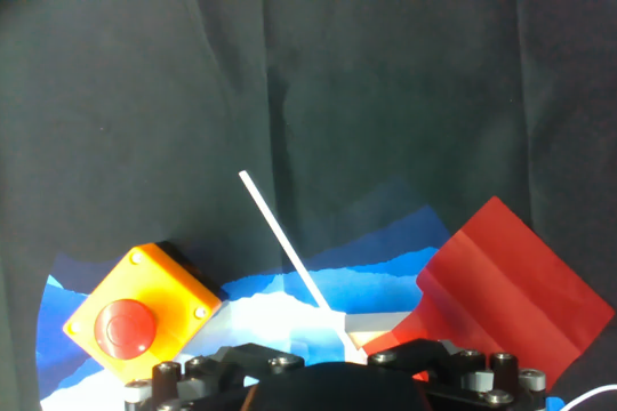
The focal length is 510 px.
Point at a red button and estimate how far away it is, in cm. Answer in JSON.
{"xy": [125, 321], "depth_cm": 33.6}
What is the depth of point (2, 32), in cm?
41.6
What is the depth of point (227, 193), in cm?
42.1
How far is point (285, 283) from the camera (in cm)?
42.2
